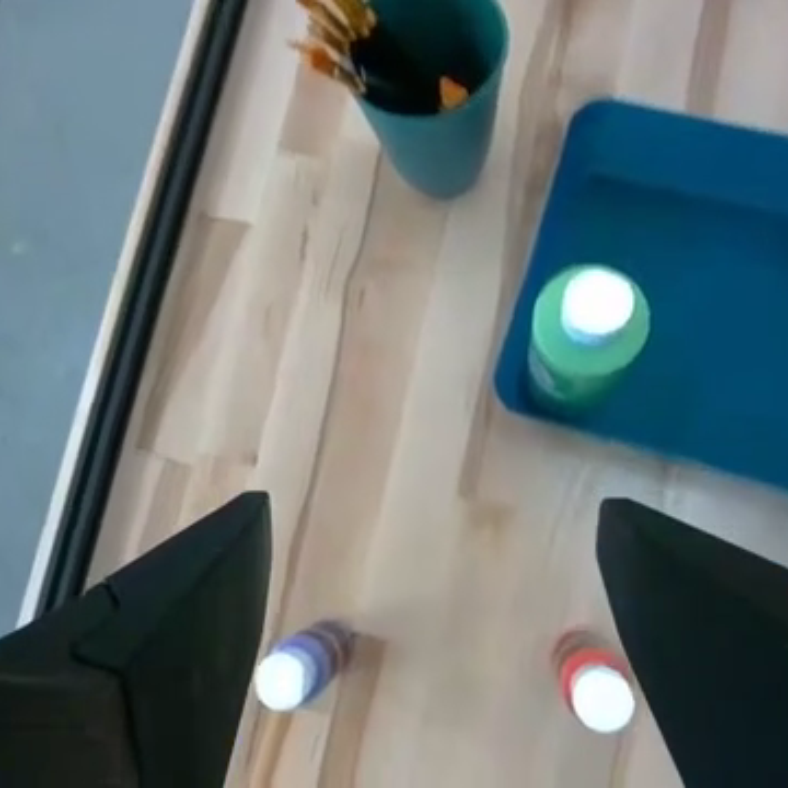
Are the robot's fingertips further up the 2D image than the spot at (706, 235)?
no

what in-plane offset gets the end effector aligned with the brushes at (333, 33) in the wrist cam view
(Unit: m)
left by 0.030 m; up by 0.107 m

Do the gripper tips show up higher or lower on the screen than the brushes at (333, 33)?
lower

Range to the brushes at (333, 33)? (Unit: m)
0.351 m

